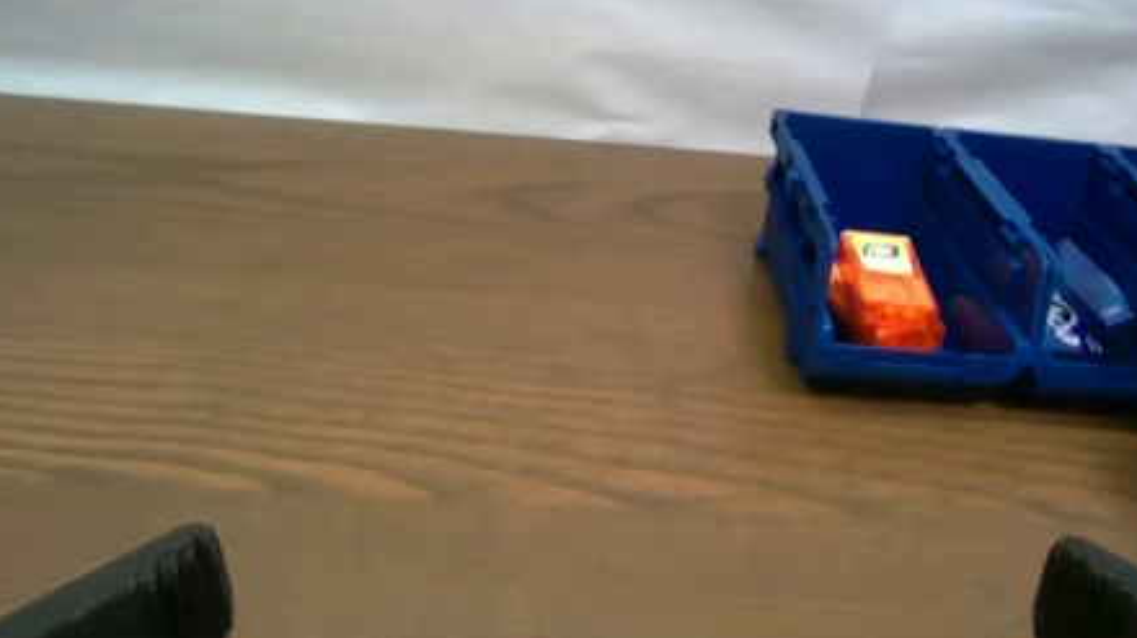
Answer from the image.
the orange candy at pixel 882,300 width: 4.7 cm
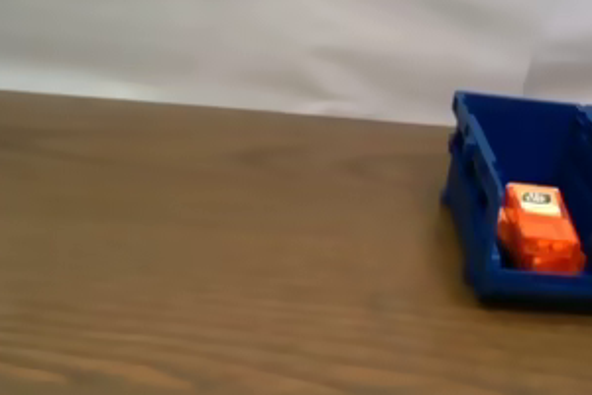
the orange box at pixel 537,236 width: 4.7 cm
